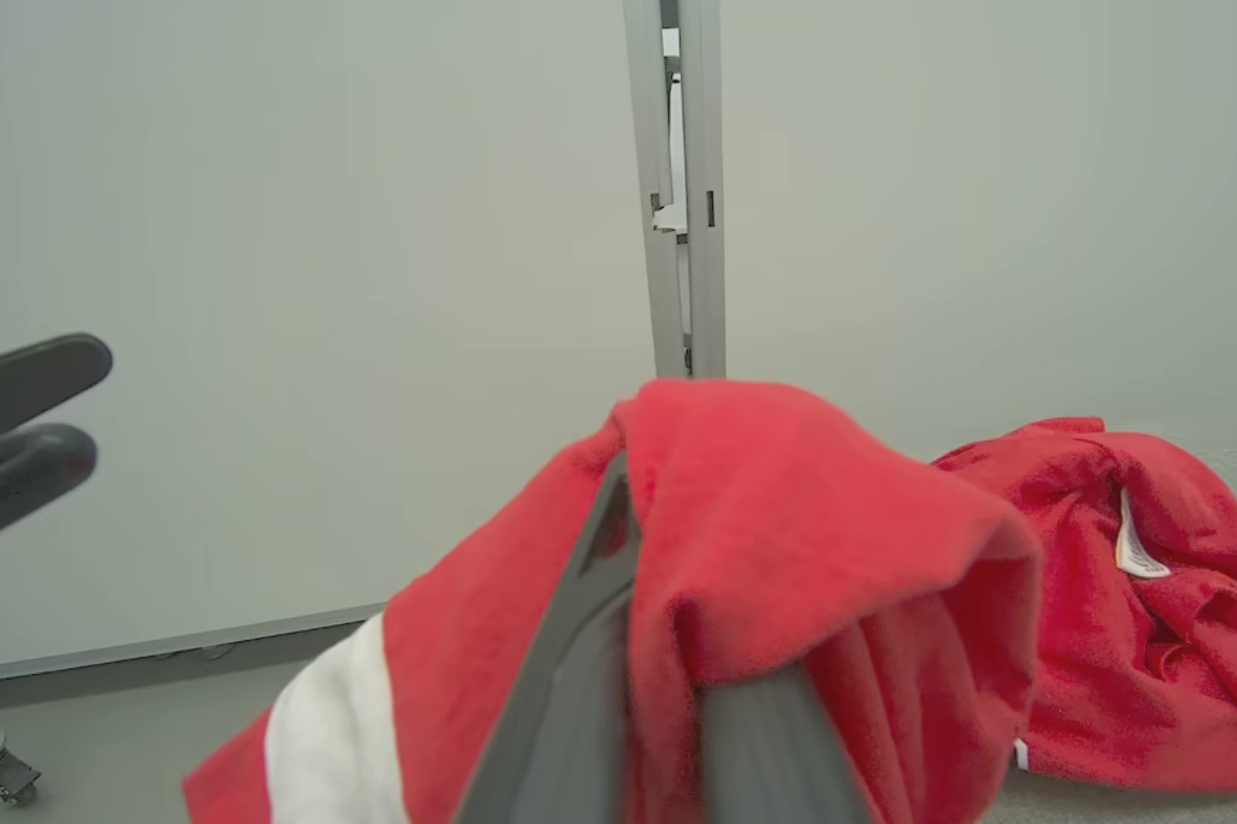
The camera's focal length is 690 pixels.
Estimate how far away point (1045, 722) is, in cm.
23.3
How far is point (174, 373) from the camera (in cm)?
65.6
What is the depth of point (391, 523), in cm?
75.9
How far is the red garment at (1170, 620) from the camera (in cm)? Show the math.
Actual size ≈ 11.9 cm
Edges: (1170, 445), (1170, 789)
Size in the image = 789 - 445 = 344 px
Depth = focal length * actual size / size in the image = 690 * 11.9 / 344 = 23.9 cm
